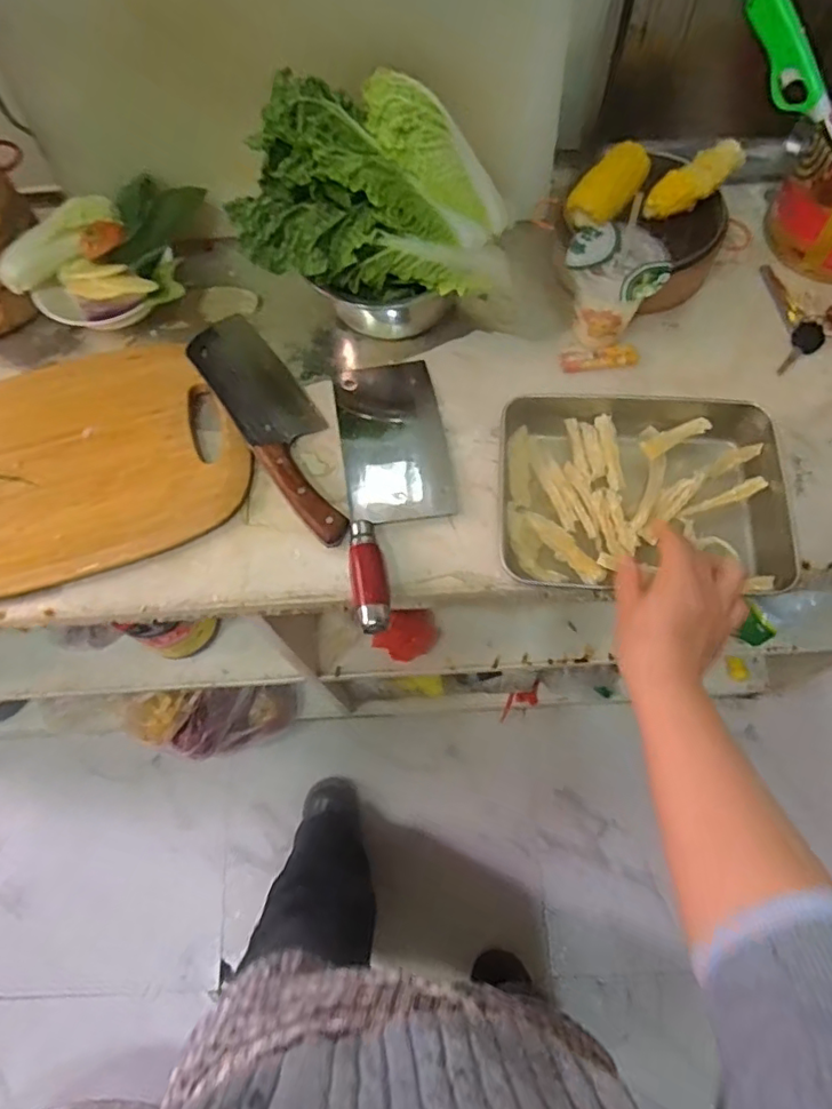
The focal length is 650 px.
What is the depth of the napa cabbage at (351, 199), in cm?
58.5
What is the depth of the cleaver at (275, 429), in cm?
64.1
